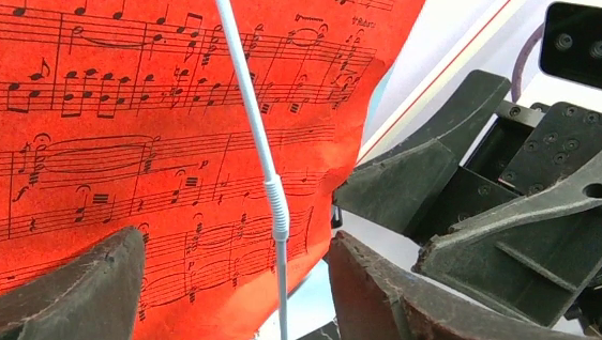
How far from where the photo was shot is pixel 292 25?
5.87 inches

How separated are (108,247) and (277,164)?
0.257 feet

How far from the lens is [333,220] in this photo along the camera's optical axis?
0.227 meters

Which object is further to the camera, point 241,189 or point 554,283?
point 554,283

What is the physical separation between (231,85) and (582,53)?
0.196 meters

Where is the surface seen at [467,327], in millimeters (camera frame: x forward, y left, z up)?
(71, -24, -23)

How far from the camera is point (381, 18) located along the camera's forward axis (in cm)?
17.6

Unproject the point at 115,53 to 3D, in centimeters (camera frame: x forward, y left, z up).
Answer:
(10.8, 4.5, 2.8)

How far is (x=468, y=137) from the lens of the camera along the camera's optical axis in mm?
258

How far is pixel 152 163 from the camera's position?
0.135 m

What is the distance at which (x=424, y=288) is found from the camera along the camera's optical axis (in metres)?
0.097

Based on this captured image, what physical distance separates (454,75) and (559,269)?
548mm

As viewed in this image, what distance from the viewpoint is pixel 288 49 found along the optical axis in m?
0.153

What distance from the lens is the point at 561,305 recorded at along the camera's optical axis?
205mm

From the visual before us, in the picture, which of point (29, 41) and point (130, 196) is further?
point (130, 196)

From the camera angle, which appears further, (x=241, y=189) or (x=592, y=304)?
(x=592, y=304)

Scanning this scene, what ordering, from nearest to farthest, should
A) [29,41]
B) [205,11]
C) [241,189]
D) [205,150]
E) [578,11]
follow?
[29,41]
[205,11]
[205,150]
[241,189]
[578,11]

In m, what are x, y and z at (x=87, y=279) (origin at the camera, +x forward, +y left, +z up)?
(0.091, 0.045, -0.023)

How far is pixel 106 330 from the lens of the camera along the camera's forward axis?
0.101m

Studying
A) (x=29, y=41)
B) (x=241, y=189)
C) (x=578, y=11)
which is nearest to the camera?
(x=29, y=41)

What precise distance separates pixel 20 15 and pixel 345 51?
11.2cm

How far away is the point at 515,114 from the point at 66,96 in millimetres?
237
